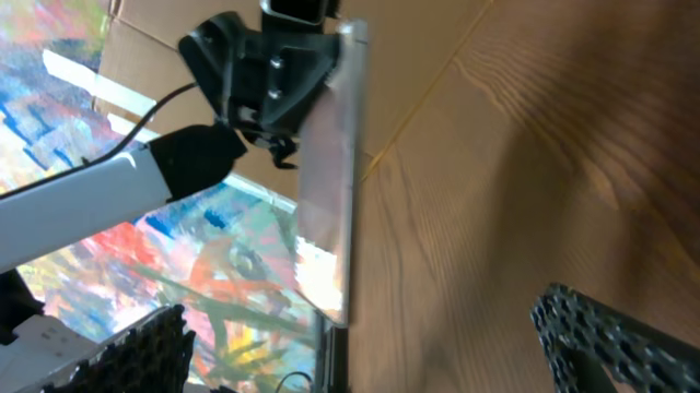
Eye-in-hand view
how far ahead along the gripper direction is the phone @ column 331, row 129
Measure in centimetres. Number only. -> 12
